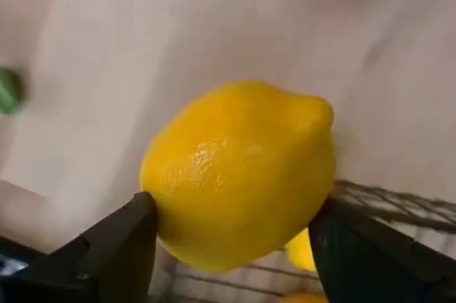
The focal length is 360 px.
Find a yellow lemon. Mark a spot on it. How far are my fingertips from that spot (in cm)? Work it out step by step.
Where the fingertips would meet: pixel (223, 210), depth ~ 11.0 cm
Yellow lemon: pixel (238, 166), depth ~ 8.4 cm
Forward = object depth - fingertip depth = 8.4 - 11.0 = -2.6 cm
Right of the fingertips ~ 0.1 cm
Down from the fingertips ~ -1.5 cm
Straight-line distance = sqrt(forward**2 + right**2 + down**2) = sqrt((-2.6)**2 + 0.1**2 + (-1.5)**2) = 3.0 cm
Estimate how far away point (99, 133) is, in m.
0.299
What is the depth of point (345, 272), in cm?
7.2
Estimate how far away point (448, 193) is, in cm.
31.4
